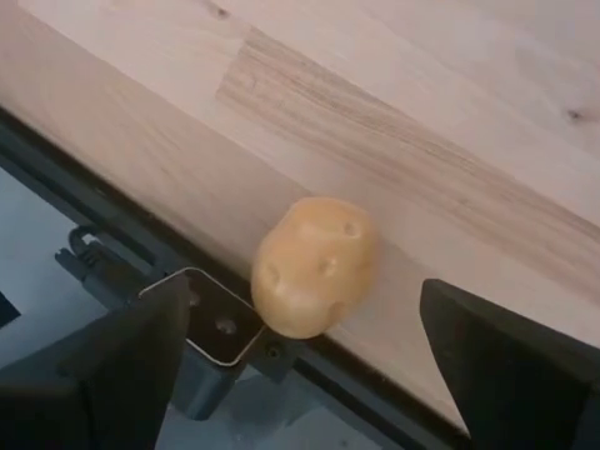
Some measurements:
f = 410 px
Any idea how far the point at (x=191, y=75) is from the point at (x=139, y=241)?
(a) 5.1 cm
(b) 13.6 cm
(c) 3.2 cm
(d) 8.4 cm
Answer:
d
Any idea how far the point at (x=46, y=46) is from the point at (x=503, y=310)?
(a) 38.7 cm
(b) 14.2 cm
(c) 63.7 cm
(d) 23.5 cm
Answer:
d
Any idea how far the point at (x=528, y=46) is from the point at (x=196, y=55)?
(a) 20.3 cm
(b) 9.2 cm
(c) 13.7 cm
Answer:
c
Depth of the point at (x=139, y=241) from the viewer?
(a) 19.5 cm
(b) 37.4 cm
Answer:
a
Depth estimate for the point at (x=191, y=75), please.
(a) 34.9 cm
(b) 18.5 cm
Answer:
b
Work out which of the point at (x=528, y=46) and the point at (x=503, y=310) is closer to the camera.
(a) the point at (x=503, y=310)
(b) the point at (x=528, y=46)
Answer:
a
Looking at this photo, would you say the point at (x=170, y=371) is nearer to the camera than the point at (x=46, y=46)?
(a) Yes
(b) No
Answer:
a
